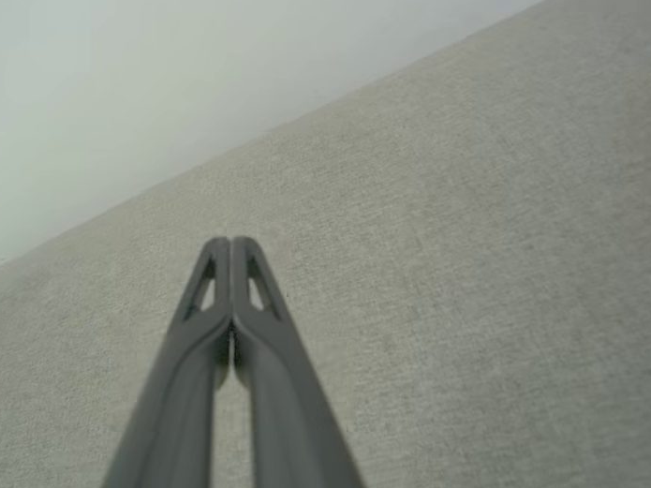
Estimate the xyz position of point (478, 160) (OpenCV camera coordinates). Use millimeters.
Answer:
(89, -50, 298)

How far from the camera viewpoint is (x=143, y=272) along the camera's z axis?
14.19 inches

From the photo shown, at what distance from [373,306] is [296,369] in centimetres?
18.4

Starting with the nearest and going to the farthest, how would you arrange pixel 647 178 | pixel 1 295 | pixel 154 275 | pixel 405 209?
1. pixel 647 178
2. pixel 405 209
3. pixel 154 275
4. pixel 1 295

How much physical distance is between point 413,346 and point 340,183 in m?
0.143

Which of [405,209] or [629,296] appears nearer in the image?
[629,296]

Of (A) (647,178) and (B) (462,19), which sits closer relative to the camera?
(A) (647,178)

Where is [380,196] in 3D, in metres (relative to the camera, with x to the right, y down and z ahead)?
(0.034, -0.031, 0.308)

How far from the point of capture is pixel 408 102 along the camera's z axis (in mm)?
383

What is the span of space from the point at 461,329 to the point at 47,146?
644mm

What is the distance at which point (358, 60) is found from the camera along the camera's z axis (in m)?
0.596

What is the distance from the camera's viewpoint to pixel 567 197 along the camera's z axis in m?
0.256

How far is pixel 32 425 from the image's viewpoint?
28.5 cm

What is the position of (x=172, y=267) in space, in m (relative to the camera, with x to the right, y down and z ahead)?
(-0.119, 0.019, 0.346)

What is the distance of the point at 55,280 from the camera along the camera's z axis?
1.373 feet

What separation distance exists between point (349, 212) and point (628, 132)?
15.1 cm

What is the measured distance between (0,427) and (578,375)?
35.4cm

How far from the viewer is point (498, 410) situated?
20.1 cm

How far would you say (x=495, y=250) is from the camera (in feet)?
0.816

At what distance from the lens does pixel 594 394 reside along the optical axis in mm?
195

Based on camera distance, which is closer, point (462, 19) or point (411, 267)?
point (411, 267)

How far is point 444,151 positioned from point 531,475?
0.194 meters

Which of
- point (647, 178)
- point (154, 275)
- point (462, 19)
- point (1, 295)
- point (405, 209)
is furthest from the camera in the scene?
point (462, 19)
